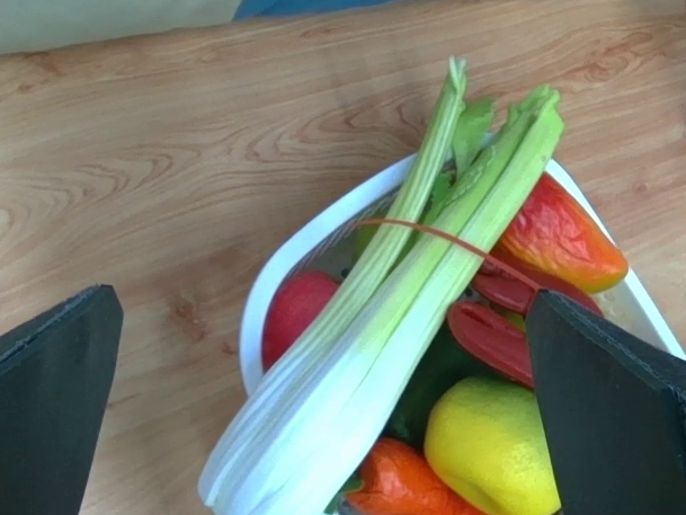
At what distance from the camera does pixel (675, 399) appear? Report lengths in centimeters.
about 9.0 centimeters
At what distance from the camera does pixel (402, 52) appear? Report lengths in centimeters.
about 52.6 centimeters
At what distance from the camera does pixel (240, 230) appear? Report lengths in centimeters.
about 47.1 centimeters
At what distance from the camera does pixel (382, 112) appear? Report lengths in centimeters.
about 51.5 centimeters
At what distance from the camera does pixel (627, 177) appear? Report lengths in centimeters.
about 57.9 centimeters
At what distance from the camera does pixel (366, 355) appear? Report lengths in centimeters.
about 34.8 centimeters
